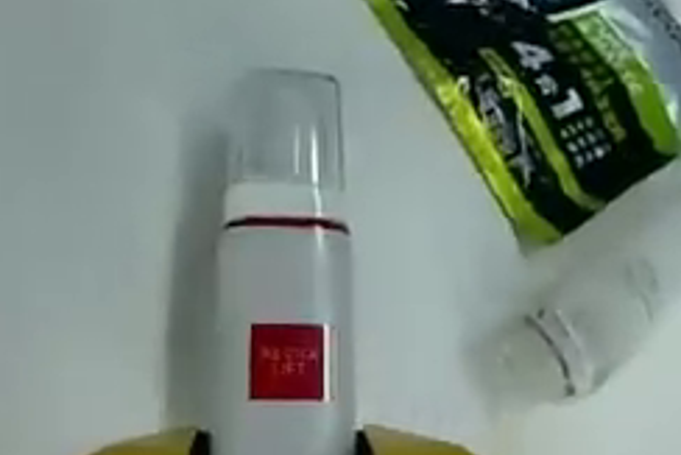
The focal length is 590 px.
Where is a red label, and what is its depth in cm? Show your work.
Position in the image: (286, 347)
Edge pixels: (249, 362), (322, 362)
Size in the image = 322 − 249 = 73 px
Actual size ≈ 1.4 cm
Distance = focal length × actual size ÷ size in the image = 590 × 1.4 ÷ 73 = 11.3 cm
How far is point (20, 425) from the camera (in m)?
0.12
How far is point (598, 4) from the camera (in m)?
0.22
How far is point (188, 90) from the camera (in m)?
0.18
